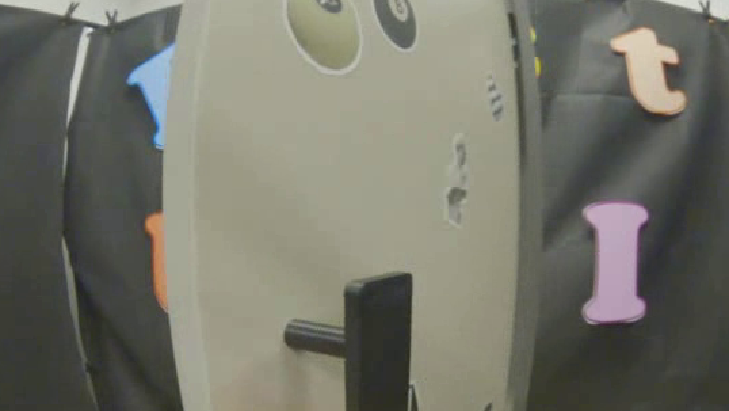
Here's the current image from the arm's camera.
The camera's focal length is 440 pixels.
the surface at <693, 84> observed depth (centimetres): 82.7
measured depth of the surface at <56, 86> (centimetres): 98.0
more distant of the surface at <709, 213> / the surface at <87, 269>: surface at <87, 269>
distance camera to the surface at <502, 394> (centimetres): 37.6
